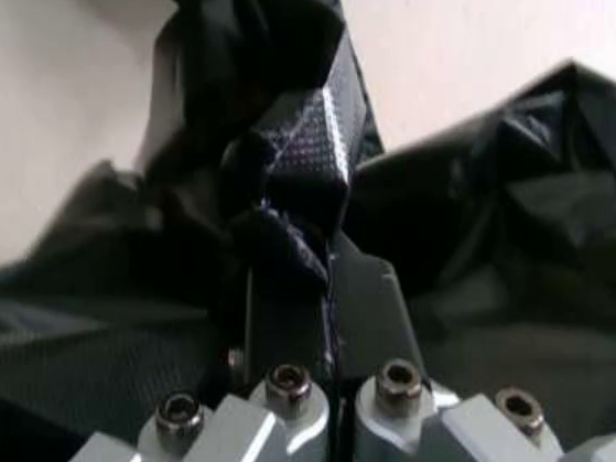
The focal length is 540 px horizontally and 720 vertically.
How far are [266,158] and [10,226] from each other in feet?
1.193

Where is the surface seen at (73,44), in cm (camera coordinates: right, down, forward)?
(-16.5, -9.8, 36.6)

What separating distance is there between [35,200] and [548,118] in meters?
0.360

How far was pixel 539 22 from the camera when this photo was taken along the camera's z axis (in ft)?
2.141

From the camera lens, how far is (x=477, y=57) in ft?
2.027

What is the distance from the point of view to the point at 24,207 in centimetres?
39.3

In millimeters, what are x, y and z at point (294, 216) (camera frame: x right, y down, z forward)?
(-3, -2, 107)

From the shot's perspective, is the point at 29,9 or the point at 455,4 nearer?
the point at 29,9

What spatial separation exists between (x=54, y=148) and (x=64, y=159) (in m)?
0.010

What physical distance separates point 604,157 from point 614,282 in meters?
0.031

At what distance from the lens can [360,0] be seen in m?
0.493

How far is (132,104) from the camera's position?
0.409 meters

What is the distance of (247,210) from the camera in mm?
102

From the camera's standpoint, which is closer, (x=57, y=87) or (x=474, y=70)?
(x=57, y=87)

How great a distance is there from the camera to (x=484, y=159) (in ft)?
0.539

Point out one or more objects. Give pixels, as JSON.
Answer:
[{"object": "bag", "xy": [503, 256]}]

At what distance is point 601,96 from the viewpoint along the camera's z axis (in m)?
0.169
